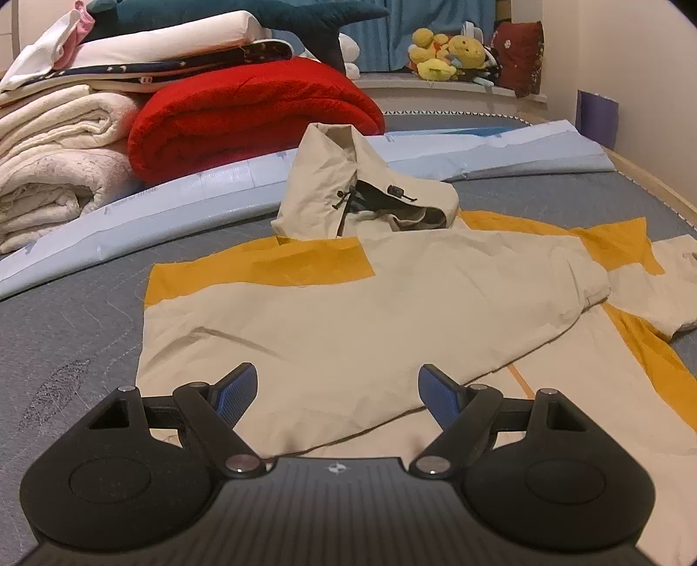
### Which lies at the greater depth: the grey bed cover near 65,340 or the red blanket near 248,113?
red blanket

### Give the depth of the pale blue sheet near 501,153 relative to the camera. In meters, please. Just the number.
0.67

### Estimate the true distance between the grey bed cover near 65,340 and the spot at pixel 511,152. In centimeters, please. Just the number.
97

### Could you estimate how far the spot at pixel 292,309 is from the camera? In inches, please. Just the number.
12

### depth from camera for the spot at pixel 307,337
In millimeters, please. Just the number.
294

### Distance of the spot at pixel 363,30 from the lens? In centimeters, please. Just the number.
139

